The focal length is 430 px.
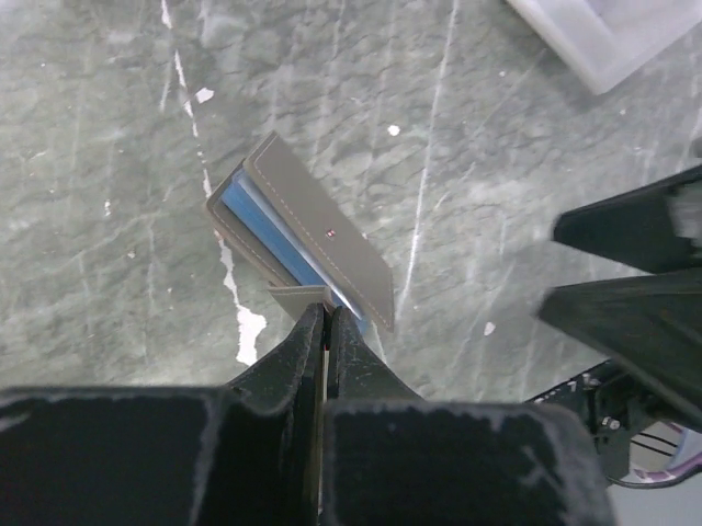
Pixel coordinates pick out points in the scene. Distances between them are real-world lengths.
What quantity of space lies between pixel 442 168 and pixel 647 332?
17.1 cm

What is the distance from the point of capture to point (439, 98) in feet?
0.910

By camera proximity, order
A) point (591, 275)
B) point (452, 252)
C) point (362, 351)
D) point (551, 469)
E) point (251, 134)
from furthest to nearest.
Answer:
1. point (591, 275)
2. point (452, 252)
3. point (251, 134)
4. point (362, 351)
5. point (551, 469)

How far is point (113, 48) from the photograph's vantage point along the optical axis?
0.654 ft

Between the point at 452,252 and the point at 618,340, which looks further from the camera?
the point at 452,252

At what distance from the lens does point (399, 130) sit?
10.55 inches

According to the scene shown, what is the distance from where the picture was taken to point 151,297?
0.219m

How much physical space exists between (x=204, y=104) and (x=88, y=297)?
0.367 ft

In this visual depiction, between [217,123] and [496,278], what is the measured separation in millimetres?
216

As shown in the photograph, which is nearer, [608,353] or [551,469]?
[551,469]

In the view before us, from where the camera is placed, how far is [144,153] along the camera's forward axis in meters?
0.210

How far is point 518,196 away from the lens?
0.315 metres

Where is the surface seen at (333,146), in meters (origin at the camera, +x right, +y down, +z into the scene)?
(-0.009, -0.070, 0.251)

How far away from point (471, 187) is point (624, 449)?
0.302 m

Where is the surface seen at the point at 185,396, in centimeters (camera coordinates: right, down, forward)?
(-1.4, 1.2, 3.8)

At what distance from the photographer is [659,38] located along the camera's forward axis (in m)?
0.270

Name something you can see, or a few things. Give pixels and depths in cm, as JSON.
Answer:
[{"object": "marbled green table", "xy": [99, 132], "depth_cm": 20.1}, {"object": "card holder", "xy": [313, 225], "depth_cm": 19.3}]

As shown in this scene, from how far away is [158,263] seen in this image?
0.218 meters
